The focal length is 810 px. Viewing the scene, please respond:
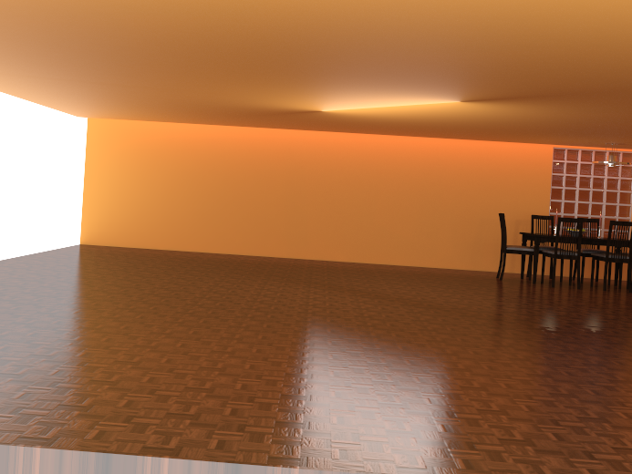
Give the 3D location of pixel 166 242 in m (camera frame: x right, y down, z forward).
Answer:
(-2.05, 0.08, 11.01)

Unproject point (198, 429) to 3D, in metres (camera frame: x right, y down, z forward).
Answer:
(-0.43, 0.70, 2.95)

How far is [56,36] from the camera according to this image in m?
4.66

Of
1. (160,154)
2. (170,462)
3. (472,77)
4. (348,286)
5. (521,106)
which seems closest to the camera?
(170,462)

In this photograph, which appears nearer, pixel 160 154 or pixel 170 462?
pixel 170 462

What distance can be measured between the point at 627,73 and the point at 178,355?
3.09 m

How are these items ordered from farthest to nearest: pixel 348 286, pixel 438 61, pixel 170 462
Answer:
pixel 348 286, pixel 438 61, pixel 170 462

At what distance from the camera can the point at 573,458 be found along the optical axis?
2.96 meters

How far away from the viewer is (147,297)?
6261 millimetres

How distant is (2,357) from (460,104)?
436 cm

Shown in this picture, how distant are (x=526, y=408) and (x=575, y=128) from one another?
5237 mm

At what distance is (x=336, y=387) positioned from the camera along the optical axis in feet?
12.3

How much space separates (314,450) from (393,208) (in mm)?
8298

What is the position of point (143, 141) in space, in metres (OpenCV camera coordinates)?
(-2.36, -1.31, 10.94)

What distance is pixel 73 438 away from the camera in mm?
2738

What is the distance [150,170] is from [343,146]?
265cm

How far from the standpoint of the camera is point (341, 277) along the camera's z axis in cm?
885

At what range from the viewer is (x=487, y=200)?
35.9ft

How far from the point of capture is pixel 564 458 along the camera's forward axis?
2949mm

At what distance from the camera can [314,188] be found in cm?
1096

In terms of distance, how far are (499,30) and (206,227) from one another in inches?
298

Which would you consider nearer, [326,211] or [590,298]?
[590,298]

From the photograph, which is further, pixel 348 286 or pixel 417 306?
pixel 348 286
